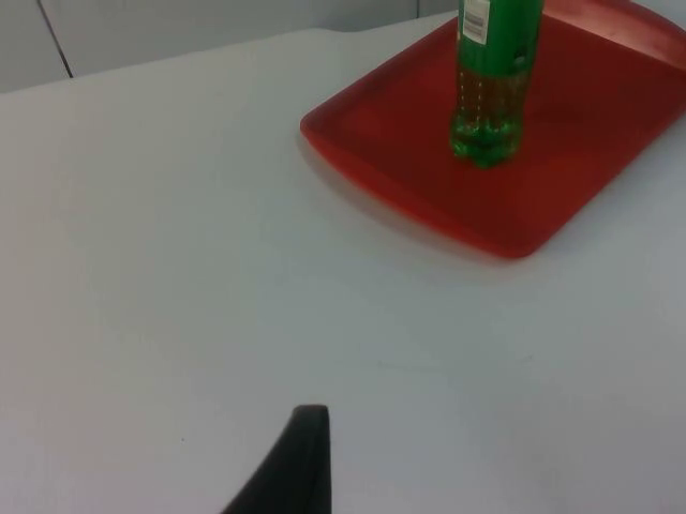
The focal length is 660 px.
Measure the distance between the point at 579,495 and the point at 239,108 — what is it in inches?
18.41

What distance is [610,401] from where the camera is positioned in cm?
43.3

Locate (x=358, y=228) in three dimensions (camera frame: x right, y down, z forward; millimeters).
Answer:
(9, -33, 544)

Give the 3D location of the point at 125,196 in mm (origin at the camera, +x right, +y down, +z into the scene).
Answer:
(-195, -64, 583)

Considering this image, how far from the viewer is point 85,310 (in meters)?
0.50

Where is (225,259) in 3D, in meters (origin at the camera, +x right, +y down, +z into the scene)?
(-0.098, -0.007, 0.529)

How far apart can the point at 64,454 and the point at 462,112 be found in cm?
39.9

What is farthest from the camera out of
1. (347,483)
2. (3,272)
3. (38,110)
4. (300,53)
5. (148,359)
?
(300,53)

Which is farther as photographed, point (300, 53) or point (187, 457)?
point (300, 53)

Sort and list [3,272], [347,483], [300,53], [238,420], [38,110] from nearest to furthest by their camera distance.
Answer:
[347,483] → [238,420] → [3,272] → [38,110] → [300,53]

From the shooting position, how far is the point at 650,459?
1.334 ft

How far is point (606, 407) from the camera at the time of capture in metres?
0.43

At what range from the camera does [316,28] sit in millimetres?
752

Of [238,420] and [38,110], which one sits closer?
[238,420]

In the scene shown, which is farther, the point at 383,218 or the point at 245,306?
the point at 383,218

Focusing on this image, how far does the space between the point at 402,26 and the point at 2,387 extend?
0.55 m

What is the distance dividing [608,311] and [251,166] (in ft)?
1.07

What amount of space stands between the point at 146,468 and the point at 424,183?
12.55 inches

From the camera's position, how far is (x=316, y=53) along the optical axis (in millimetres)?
720

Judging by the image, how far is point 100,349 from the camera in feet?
1.57

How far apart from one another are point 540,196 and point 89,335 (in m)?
0.37

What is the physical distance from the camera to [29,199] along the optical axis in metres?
0.59

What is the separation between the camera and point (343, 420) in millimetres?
433
